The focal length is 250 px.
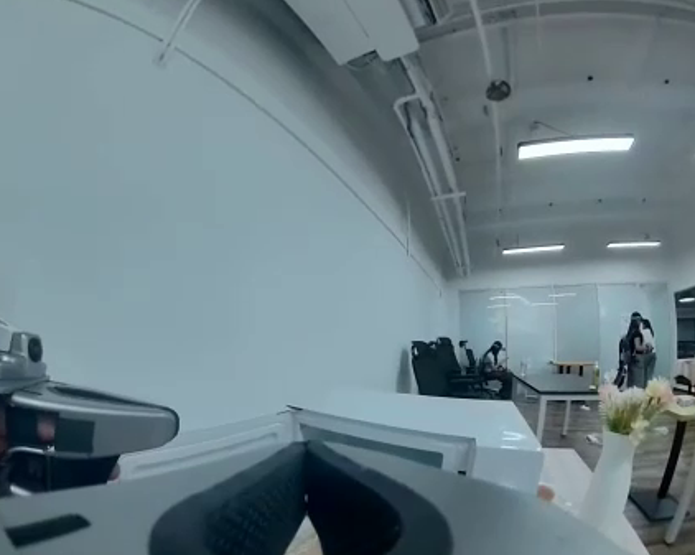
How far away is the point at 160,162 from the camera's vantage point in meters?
0.583

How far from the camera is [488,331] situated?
461.2 cm

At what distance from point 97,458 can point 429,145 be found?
2568 mm

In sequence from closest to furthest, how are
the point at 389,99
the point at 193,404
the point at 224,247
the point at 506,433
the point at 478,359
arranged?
the point at 506,433 → the point at 193,404 → the point at 224,247 → the point at 389,99 → the point at 478,359

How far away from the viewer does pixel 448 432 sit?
0.317 meters

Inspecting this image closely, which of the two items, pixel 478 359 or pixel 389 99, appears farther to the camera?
pixel 478 359

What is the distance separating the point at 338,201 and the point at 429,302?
2381 mm

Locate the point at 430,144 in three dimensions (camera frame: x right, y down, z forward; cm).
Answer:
(74.6, -118.6, 213.2)

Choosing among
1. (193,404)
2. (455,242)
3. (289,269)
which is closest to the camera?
(193,404)

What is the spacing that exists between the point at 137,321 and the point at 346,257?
1.137 metres

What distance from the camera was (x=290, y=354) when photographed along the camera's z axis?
36.68 inches

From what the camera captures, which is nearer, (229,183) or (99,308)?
(99,308)

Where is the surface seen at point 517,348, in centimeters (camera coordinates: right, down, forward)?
(325.3, 119.9, 420.6)

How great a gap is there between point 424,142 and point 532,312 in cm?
405.2

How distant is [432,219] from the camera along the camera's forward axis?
384.1cm

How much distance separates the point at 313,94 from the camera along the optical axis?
1.429 m

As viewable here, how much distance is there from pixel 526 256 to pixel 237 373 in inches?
220.72

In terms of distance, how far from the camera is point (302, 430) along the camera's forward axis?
1.417ft

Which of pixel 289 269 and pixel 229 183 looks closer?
pixel 229 183

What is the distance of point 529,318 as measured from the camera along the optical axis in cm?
428.1

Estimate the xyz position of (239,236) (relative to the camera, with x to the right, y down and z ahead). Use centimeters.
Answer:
(-36.2, -15.0, 80.6)

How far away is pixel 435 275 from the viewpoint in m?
3.973

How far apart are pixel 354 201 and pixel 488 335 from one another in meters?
4.288
